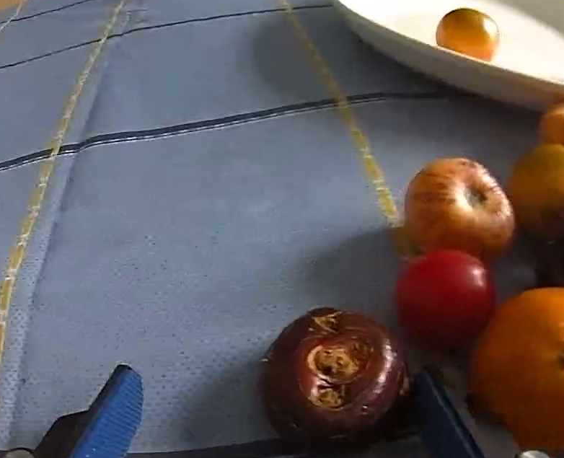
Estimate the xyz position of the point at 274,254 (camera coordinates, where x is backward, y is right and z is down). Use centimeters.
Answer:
(-16.3, -0.3, 1.0)

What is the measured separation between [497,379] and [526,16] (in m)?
0.369

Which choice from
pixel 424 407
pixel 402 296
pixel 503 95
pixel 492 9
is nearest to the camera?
pixel 424 407

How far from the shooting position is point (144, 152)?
0.211 metres

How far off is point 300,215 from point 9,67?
31.7cm

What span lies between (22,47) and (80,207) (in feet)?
0.926

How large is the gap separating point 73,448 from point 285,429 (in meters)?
0.056

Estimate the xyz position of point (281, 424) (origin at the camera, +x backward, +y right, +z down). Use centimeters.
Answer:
(-10.8, 0.0, 5.1)

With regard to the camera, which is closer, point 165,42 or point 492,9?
point 165,42

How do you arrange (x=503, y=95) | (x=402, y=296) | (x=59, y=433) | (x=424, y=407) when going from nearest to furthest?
1. (x=59, y=433)
2. (x=424, y=407)
3. (x=402, y=296)
4. (x=503, y=95)

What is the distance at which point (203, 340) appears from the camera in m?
0.141

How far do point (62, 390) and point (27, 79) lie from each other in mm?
271

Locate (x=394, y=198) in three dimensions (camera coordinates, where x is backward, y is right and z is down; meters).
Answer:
(-0.180, 0.046, -0.013)

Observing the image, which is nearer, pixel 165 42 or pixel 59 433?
pixel 59 433

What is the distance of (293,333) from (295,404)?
0.81 inches

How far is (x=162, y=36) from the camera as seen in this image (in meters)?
0.319

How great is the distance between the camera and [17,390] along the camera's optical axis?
12.8cm

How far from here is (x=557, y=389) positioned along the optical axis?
83 millimetres

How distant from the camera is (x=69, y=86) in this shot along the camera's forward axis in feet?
0.899

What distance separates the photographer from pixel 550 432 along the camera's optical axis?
84 millimetres

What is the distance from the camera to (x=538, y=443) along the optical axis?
8.6 cm

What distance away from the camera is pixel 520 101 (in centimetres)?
19.9

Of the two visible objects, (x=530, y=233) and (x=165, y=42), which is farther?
(x=165, y=42)
